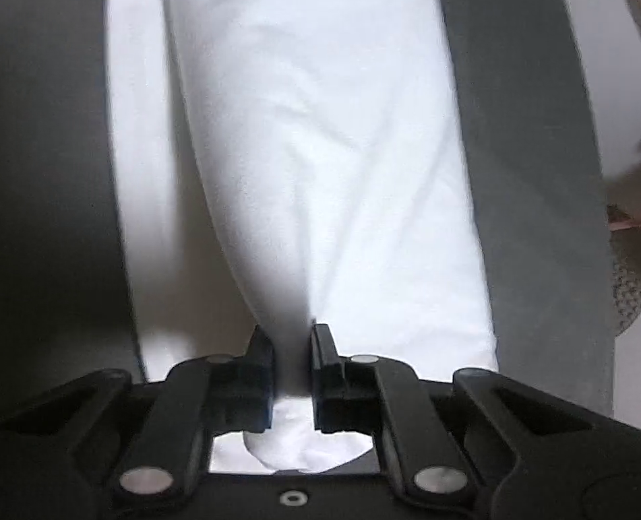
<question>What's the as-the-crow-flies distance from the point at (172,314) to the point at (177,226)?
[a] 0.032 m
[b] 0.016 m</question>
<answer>a</answer>
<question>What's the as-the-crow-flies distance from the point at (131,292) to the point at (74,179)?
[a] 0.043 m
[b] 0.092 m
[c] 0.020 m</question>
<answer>a</answer>
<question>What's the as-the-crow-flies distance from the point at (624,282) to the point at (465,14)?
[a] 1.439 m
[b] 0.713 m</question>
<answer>a</answer>
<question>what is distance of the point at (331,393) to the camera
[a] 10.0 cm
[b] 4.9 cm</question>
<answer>a</answer>
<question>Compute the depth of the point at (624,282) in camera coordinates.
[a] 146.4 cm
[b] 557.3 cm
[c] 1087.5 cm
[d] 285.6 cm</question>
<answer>a</answer>
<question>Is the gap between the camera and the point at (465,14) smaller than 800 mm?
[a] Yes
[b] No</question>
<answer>a</answer>
